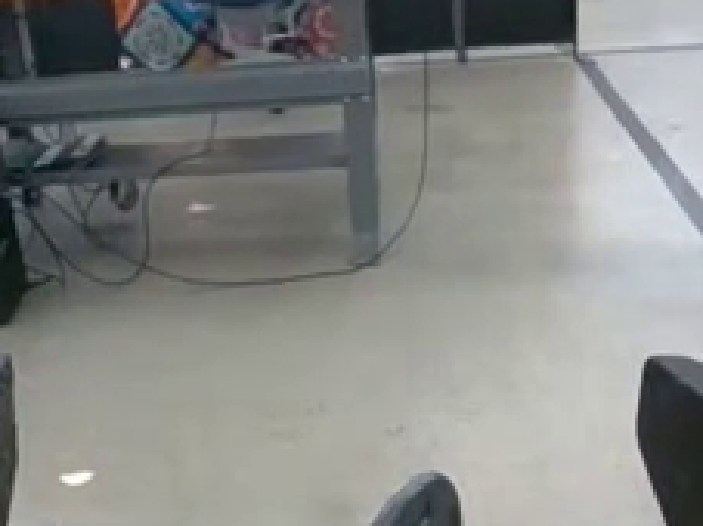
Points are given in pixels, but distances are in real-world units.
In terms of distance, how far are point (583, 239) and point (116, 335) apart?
131.2cm

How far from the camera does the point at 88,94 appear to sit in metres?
2.533

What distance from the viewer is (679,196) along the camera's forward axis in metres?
3.122

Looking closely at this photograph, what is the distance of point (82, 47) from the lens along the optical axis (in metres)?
2.829

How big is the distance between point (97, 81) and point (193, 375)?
82.8cm

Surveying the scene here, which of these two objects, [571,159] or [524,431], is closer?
[524,431]

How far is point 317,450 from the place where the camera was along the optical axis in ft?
6.575

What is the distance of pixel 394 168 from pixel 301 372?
1353 mm

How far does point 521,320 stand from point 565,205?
2.511 ft

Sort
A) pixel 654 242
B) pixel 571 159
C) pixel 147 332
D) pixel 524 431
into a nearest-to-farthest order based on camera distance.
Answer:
pixel 524 431 < pixel 147 332 < pixel 654 242 < pixel 571 159

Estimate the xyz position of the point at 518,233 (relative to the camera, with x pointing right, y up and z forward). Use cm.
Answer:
(46.9, 8.8, 292.2)

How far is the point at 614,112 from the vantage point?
3944 millimetres

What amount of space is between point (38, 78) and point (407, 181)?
1309mm

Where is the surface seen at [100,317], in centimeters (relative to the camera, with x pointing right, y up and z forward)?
(-66.1, -14.1, 257.2)

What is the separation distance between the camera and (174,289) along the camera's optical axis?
106.47 inches

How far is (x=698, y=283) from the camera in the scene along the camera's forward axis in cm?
258.6

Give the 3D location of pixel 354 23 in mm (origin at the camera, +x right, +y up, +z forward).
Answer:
(2, 628, 2597)

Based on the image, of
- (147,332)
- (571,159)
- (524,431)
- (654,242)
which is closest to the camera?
(524,431)

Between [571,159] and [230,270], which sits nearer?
[230,270]

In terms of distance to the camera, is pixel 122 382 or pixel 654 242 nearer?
pixel 122 382

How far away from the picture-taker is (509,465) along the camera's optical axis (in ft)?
6.351

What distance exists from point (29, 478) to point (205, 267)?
3.186ft

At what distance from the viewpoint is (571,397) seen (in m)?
2.145
